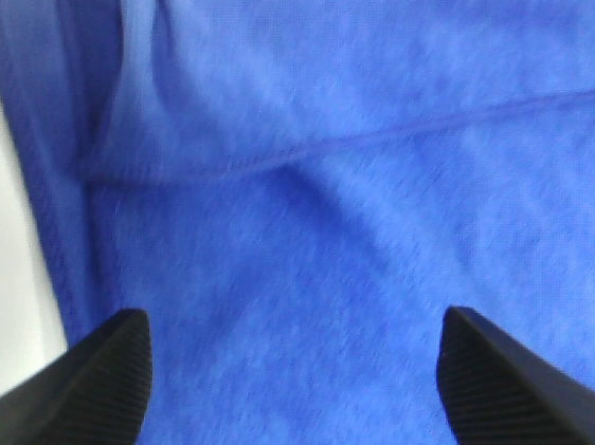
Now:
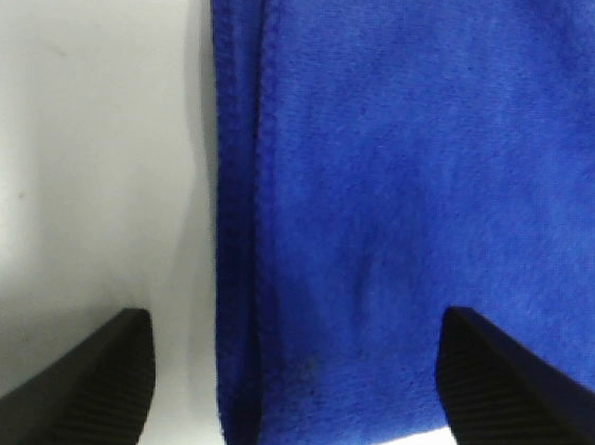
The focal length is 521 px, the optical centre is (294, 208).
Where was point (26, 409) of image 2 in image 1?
on the gripper
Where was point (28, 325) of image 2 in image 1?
out of view
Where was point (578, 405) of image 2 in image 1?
on the gripper
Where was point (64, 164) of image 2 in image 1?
out of view
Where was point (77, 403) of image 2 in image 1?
on the gripper
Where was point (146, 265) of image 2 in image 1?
out of view
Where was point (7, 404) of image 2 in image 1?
on the gripper
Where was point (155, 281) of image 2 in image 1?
out of view
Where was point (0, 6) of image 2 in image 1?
out of view
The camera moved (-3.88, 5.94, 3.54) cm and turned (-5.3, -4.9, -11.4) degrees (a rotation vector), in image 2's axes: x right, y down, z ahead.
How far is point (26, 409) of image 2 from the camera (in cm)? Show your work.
Same point in image 1: it moves with the camera, so can't triangulate
Depth by eye ~ 7.7 cm
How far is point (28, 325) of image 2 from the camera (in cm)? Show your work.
Same point in image 1: out of view, so can't triangulate
Depth by eye ~ 11.1 cm
